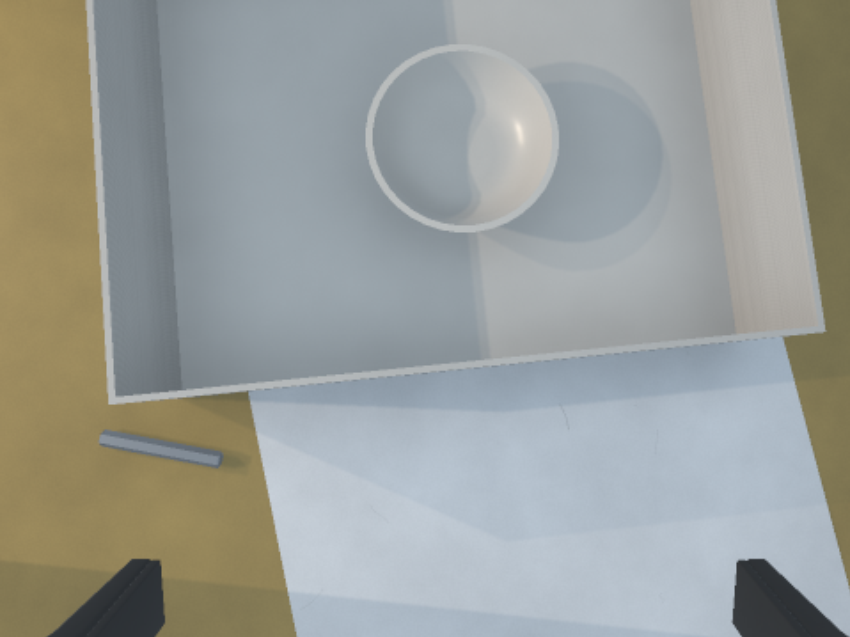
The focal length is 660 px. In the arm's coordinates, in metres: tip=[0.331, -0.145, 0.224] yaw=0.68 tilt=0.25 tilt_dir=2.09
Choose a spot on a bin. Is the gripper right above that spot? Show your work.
Bin: pixel (352, 283)
Spot straight below the gripper: (434, 467)
Gap right in the image ≈ -0.038 m
Gap up in the image ≈ 0.082 m
Image right, in the arm's axes = (cos(yaw), sin(yaw)) = (cos(0.68), sin(0.68)) = (0.778, 0.629)
Image up, in the arm's axes = (-sin(yaw), cos(yaw)) = (-0.629, 0.778)
Move = gap right * image right + gap up * image up = -0.038 * (0.778, 0.629) + 0.082 * (-0.629, 0.778) = (-0.081, 0.040) m
New position = tip + move = (0.331, -0.145) + (-0.081, 0.040) = (0.250, -0.105) m
Distance to move = sqrt((-0.081)^2 + 0.040^2) = 0.090 m
Lined up (within 0.02 m)? 0.090 >= 0.02, so no
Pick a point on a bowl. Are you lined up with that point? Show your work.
Bowl: pixel (462, 137)
Spot straight below the gripper: (434, 467)
Gap right in the image ≈ 0.011 m
Gap up in the image ≈ 0.149 m
Image right, in the arm's axes = (cos(yaw), sin(yaw)) = (cos(0.68), sin(0.68)) = (0.778, 0.629)
Image up, in the arm's axes = (-sin(yaw), cos(yaw)) = (-0.629, 0.778)
Move = gap right * image right + gap up * image up = 0.011 * (0.778, 0.629) + 0.149 * (-0.629, 0.778) = (-0.085, 0.123) m
New position = tip + move = (0.331, -0.145) + (-0.085, 0.123) = (0.246, -0.022) m
Distance to move = sqrt((-0.085)^2 + 0.123^2) = 0.150 m
Lined up (within 0.02 m)? 0.150 >= 0.02, so no
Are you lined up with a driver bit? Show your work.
Driver bit: pixel (160, 448)
Spot straight below the gripper: (434, 467)
Gap right in the image ≈ -0.118 m
Gap up in the image ≈ 0.010 m
Image right, in the arm's axes = (cos(yaw), sin(yaw)) = (cos(0.68), sin(0.68)) = (0.778, 0.629)
Image up, in the arm's axes = (-sin(yaw), cos(yaw)) = (-0.629, 0.778)
Move = gap right * image right + gap up * image up = -0.118 * (0.778, 0.629) + 0.010 * (-0.629, 0.778) = (-0.098, -0.066) m
New position = tip + move = (0.331, -0.145) + (-0.098, -0.066) = (0.233, -0.211) m
Distance to move = sqrt((-0.098)^2 + (-0.066)^2) = 0.118 m
Lined up (within 0.02 m)? 0.118 >= 0.02, so no
